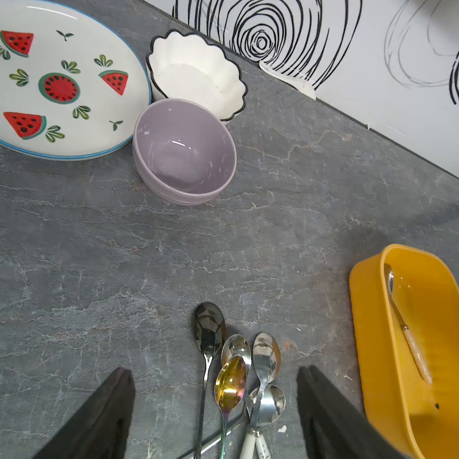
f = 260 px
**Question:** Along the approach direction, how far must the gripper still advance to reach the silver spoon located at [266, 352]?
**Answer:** Roughly 15.0cm.

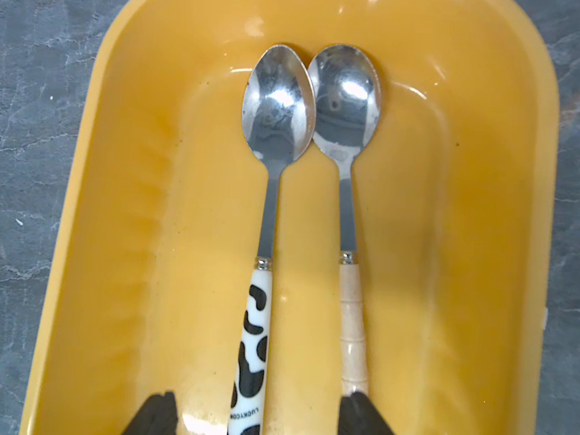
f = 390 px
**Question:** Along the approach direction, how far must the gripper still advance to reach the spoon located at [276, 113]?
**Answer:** Roughly 11.7cm.

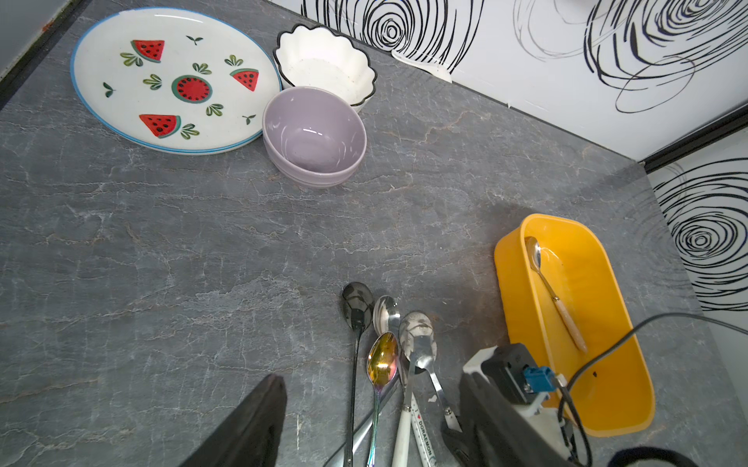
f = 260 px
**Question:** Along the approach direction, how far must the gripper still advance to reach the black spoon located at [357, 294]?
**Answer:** Roughly 17.9cm.

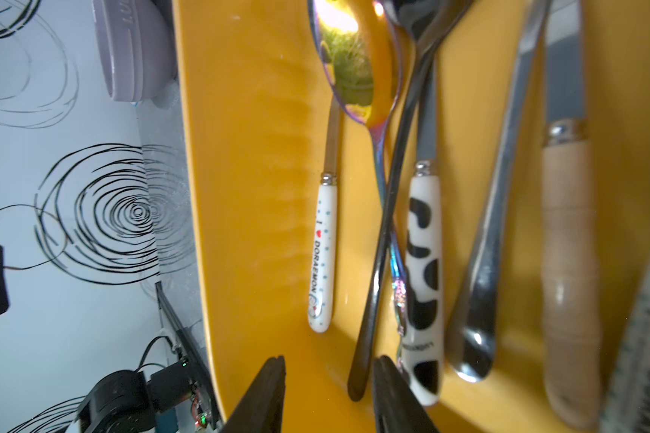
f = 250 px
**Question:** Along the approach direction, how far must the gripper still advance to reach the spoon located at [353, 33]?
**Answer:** Roughly 4.2cm.

